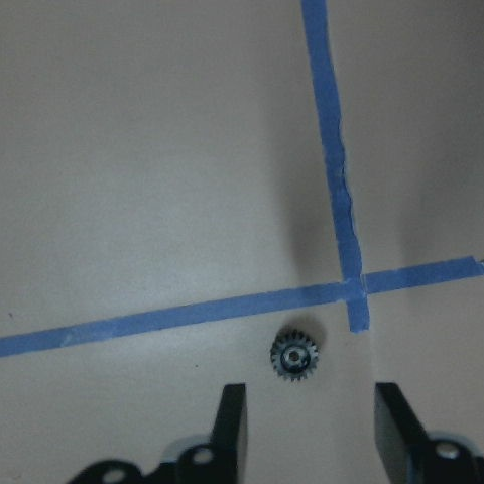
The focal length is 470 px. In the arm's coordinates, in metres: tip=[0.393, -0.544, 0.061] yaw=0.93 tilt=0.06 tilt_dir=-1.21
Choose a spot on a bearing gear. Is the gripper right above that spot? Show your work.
Bearing gear: pixel (294, 350)
Spot straight below the gripper: (306, 345)
Gap right in the image ≈ -0.005 m
Gap up in the image ≈ -0.003 m
Image right, in the arm's axes = (cos(yaw), sin(yaw)) = (cos(0.93), sin(0.93)) = (0.598, 0.802)
Image up, in the arm's axes = (-sin(yaw), cos(yaw)) = (-0.802, 0.598)
Move = gap right × image right + gap up × image up = -0.005 × (0.598, 0.802) + (-0.003) × (-0.802, 0.598) = (-0.001, -0.006) m
Goal = tip + move = (0.393, -0.544) + (-0.001, -0.006) = (0.392, -0.550) m
Distance to move = √((-0.001)² + (-0.006)²) = 0.006 m
Lined up (within 0.02 m)? 0.006 < 0.02, so yes
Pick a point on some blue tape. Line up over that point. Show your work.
Blue tape: pixel (335, 153)
Spot straight below the gripper: (306, 345)
Gap right in the image ≈ 0.013 m
Gap up in the image ≈ 0.087 m
Image right, in the arm's axes = (cos(yaw), sin(yaw)) = (cos(0.93), sin(0.93)) = (0.598, 0.802)
Image up, in the arm's axes = (-sin(yaw), cos(yaw)) = (-0.802, 0.598)
Move = gap right × image right + gap up × image up = 0.013 × (0.598, 0.802) + 0.087 × (-0.802, 0.598) = (-0.062, 0.062) m
Goal = tip + move = (0.393, -0.544) + (-0.062, 0.062) = (0.331, -0.482) m
Distance to move = √((-0.062)² + 0.062²) = 0.088 m
Already lined up (within 0.02 m)? 0.088 ≥ 0.02, so no
